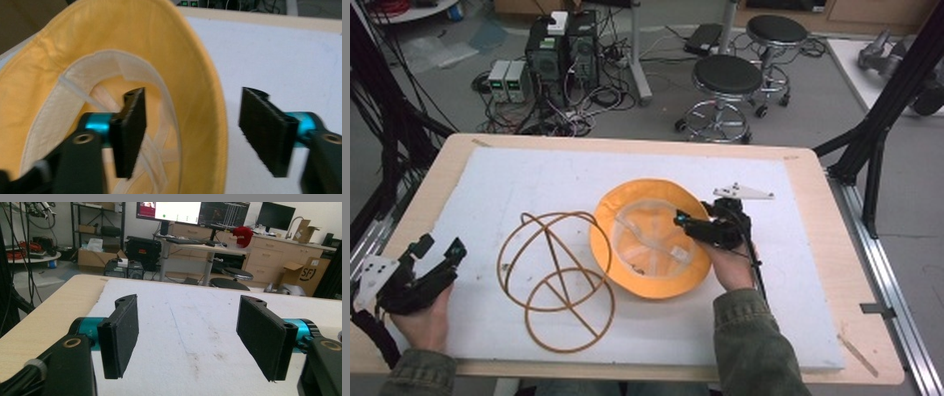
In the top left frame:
> Depth-wise, how much farther is the spot at (x=329, y=91) than the brim located at (x=207, y=90), in metres? Just the number.
0.137
> What's the distance from my viewpoint to the spot at (x=217, y=7), in metres? Just the number.
1.472
> Need depth of the spot at (x=91, y=79) from the camera. Use metres. Just the number.
0.186
> I'm trying to figure out if the spot at (x=340, y=62) or the spot at (x=156, y=188) is closer to the camera. Which?
spot at (x=156, y=188)
> Estimate how far from the lens the spot at (x=165, y=159) is. Use metres. Just the number.
0.193
